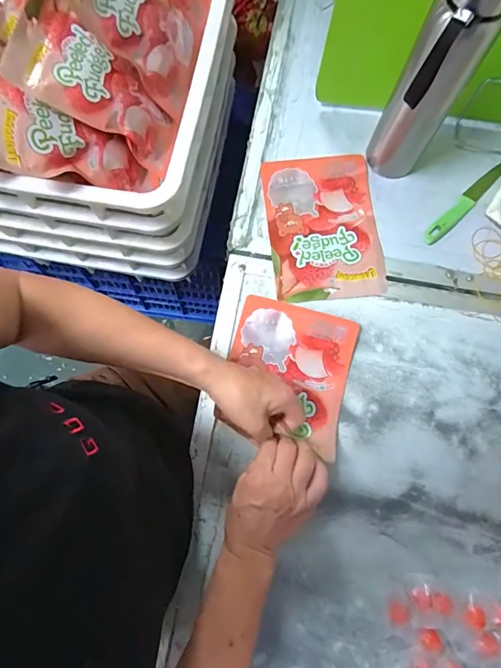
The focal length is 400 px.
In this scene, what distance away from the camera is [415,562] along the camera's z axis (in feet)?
1.528

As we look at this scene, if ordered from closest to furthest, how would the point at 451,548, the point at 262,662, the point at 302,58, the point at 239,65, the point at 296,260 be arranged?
1. the point at 262,662
2. the point at 451,548
3. the point at 296,260
4. the point at 302,58
5. the point at 239,65

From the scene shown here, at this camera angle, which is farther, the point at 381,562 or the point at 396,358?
the point at 396,358

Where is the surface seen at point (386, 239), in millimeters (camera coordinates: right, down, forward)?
(197, -136, 594)

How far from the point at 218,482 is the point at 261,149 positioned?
492 millimetres

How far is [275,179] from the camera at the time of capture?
1.986 feet

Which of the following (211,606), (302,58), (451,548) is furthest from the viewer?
(302,58)

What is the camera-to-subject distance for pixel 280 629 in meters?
0.440

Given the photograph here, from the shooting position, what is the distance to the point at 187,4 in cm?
61.1

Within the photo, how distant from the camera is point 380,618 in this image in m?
0.446

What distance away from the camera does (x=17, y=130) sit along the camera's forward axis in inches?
17.87

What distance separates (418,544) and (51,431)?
1.429 feet

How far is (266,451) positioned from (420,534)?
0.734 ft

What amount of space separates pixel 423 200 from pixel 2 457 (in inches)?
24.33

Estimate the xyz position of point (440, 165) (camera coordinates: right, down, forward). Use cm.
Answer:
(28.8, -25.6, 62.9)

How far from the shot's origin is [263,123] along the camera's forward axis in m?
0.637

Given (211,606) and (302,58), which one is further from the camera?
(302,58)

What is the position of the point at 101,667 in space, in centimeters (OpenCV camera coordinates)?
(-11.6, 26.1, 29.8)

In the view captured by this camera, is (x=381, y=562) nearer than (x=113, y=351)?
No

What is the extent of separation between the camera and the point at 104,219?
576mm

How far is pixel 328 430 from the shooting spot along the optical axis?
1.637 ft

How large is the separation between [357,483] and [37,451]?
383mm

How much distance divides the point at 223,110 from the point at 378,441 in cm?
61.5
